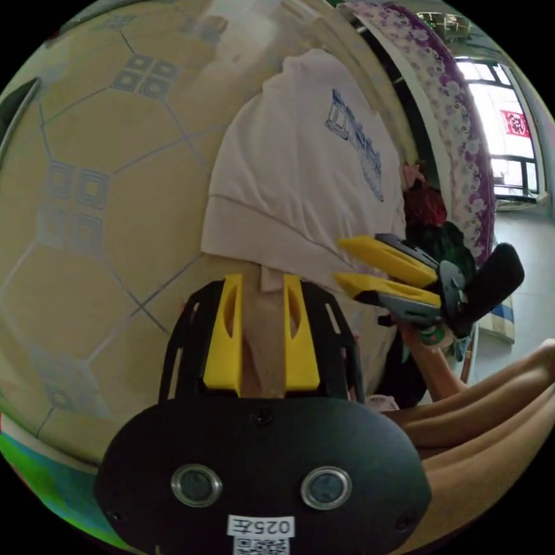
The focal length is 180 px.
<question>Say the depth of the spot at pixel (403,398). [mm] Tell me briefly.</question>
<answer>Roughly 705 millimetres.</answer>
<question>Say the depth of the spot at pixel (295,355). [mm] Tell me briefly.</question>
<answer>Roughly 73 millimetres.</answer>
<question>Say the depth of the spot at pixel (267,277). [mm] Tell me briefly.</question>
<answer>Roughly 215 millimetres.</answer>
